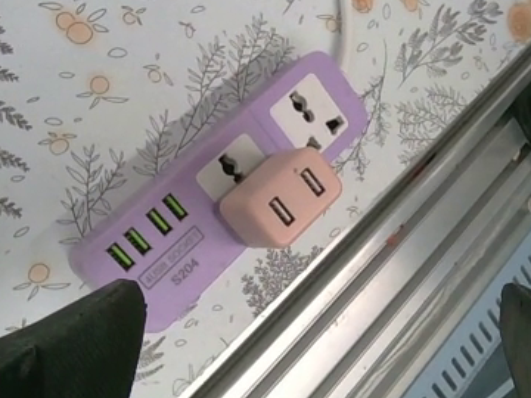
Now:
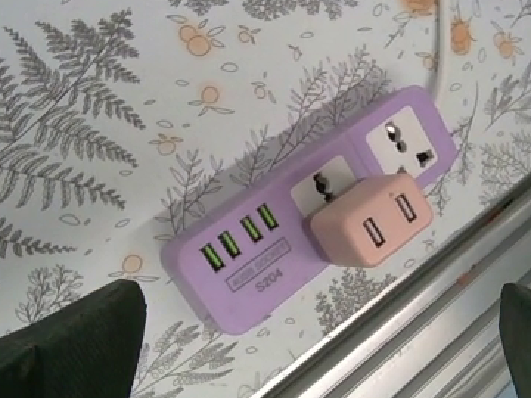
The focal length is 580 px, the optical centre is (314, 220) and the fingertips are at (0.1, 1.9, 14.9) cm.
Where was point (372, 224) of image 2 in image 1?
[279, 203]
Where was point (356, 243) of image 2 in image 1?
[264, 225]
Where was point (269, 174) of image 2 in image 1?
[174, 161]
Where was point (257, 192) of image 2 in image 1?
[161, 182]
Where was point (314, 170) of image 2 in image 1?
[220, 151]
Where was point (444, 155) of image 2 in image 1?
[355, 119]
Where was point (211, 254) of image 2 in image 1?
[119, 253]
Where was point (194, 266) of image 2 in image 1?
[102, 267]
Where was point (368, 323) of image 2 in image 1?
[299, 298]
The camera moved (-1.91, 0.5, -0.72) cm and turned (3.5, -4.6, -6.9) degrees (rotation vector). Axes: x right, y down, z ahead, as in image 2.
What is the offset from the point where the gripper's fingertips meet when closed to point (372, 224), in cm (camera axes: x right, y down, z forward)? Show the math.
Match in image 1: (279, 203)
Lens distortion: small
Without the rotation = (279, 203) rotated by (-3.5, 4.6, 6.9) degrees = (326, 237)
Disparity in x = 326 - 372 = -46 px
Pixels from centre = 326 - 314 = 12 px
Depth = (focal length * move right - pixels from centre * move ahead) / disparity = (580 * (-1.91) - 12 * (-0.72)) / (-46) = (-1107.8 - (-8.64)) / (-46) = -1099.16 / (-46) = 23.9 cm
Right of the camera = (x - centre x) * depth / focal length = (372 - 314) * 23.9 / 580 = 2.4 cm
Down from the camera = (y - centre y) * depth / focal length = (224 - 220) * 23.9 / 580 = 0.2 cm
Offset = (right, down, depth) - fingertips = (2.4, 0.2, 23.9) - (0.1, 1.9, 14.9) = (2.3, -1.7, 9.0) cm
Would closing now pinch that exact spot? no
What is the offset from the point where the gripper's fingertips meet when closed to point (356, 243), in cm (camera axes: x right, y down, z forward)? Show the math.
Match in image 1: (264, 225)
Lens distortion: small
Without the rotation = (264, 225) rotated by (-3.5, 4.6, 6.9) degrees = (308, 257)
Disparity in x = 308 - 356 = -48 px
Pixels from centre = 308 - 314 = -6 px
Depth = (focal length * move right - pixels from centre * move ahead) / disparity = (580 * (-1.91) - (-6) * (-0.72)) / (-48) = (-1107.8 - 4.32) / (-48) = -1112.12 / (-48) = 23.2 cm
Right of the camera = (x - centre x) * depth / focal length = (356 - 314) * 23.2 / 580 = 1.7 cm
Down from the camera = (y - centre y) * depth / focal length = (243 - 220) * 23.2 / 580 = 0.9 cm
Offset = (right, down, depth) - fingertips = (1.7, 0.9, 23.2) - (0.1, 1.9, 14.9) = (1.6, -1.0, 8.3) cm
Would closing now pinch that exact spot? no
